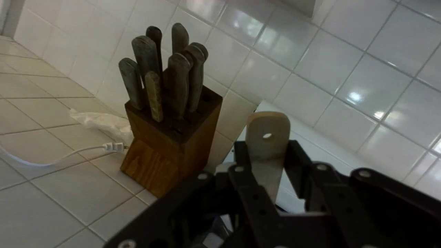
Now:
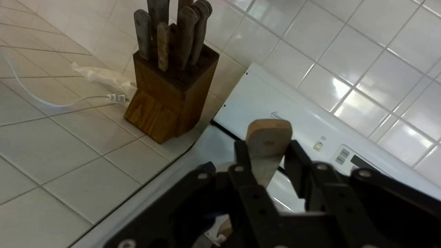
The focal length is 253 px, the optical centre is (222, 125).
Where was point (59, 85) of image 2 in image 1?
[50, 138]
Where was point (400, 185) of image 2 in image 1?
on the gripper
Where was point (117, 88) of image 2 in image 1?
[116, 134]
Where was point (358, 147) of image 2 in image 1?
hidden
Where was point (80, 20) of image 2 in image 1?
[83, 63]
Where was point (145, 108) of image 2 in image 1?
[143, 159]
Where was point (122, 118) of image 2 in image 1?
[118, 170]
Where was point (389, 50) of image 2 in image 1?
[420, 79]
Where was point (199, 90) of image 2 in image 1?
[202, 138]
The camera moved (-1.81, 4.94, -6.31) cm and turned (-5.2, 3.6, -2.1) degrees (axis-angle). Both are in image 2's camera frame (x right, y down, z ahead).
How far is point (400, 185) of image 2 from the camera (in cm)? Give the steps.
In image 1: it moves with the camera, so can't triangulate
Depth by eye ≈ 10.9 cm
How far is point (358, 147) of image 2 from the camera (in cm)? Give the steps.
In image 1: hidden, so can't triangulate
Depth by eye ≈ 56.8 cm
